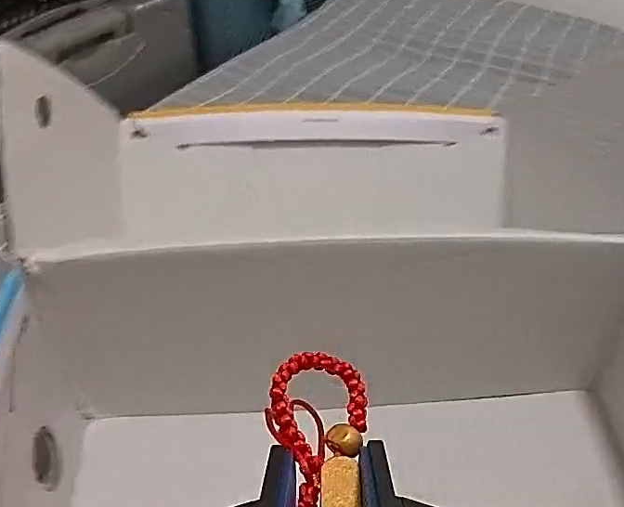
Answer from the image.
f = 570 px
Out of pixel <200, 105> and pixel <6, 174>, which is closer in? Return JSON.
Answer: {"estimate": "pixel <6, 174>"}
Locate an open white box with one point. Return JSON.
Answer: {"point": [328, 296]}
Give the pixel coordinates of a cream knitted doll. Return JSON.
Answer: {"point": null}
